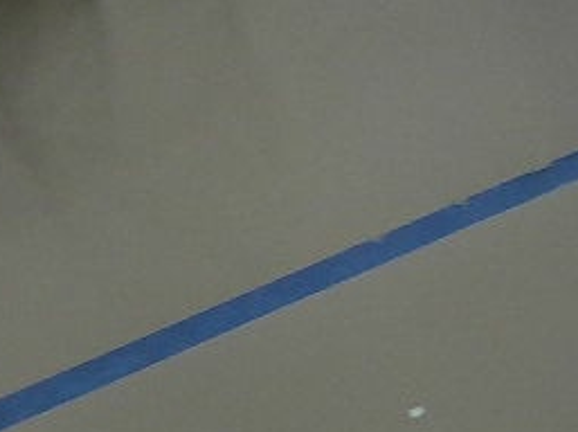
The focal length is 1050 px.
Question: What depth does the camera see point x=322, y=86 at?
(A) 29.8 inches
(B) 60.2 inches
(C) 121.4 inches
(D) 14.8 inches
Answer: D

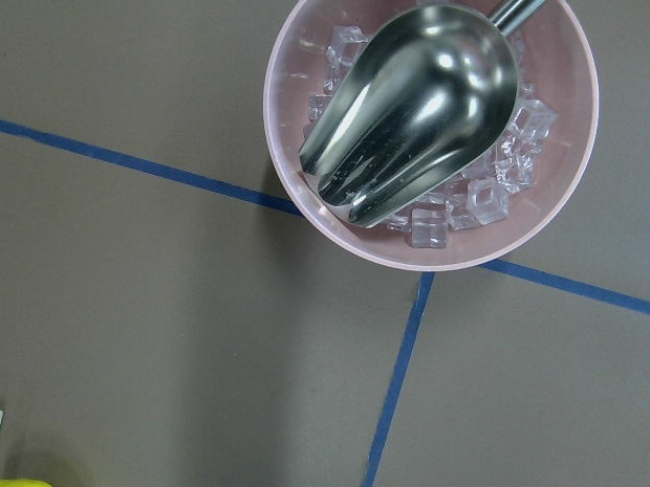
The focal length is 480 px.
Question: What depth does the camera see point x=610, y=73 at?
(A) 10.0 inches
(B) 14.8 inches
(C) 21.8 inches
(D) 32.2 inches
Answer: B

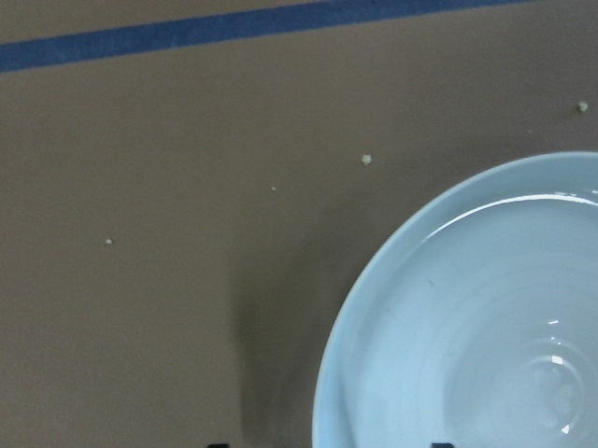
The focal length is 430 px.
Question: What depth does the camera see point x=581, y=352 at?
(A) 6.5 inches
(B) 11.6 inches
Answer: A

